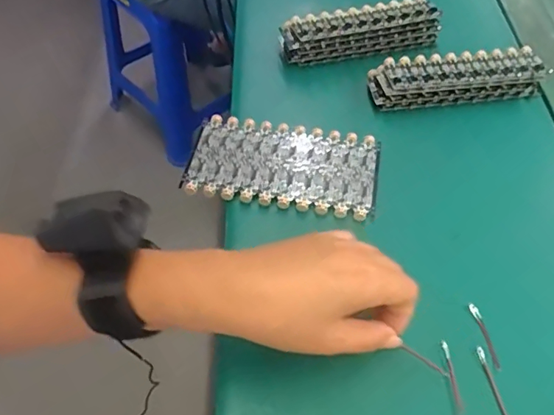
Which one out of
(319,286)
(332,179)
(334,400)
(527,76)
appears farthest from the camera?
(527,76)

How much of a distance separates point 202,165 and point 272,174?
2.43 inches

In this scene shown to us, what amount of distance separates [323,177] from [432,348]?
16.2cm

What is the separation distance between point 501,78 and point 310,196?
225 millimetres

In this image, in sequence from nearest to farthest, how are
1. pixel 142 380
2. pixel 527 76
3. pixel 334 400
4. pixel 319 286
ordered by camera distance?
pixel 319 286 → pixel 334 400 → pixel 527 76 → pixel 142 380

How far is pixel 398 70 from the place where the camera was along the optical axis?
0.470 metres

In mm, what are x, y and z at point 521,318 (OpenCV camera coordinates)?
(176, 80, 351)

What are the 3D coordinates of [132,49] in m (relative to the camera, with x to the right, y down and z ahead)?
(-0.409, -0.448, 1.388)

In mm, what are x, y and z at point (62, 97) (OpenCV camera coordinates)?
(-710, -364, 1619)

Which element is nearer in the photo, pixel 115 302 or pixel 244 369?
pixel 115 302

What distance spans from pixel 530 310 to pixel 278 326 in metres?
0.196

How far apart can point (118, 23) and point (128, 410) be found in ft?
3.028

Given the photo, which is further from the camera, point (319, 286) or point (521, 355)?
point (521, 355)

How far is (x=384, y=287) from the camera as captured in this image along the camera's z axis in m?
0.292

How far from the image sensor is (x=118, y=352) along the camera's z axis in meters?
0.833

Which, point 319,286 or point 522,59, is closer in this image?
point 319,286

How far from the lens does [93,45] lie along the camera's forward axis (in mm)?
1694

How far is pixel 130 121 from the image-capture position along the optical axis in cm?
147.7

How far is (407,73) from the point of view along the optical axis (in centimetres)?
46.8

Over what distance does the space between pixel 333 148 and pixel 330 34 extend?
129mm

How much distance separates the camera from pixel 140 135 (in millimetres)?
1502

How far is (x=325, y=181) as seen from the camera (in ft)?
1.365

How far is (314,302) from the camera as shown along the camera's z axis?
0.282 m
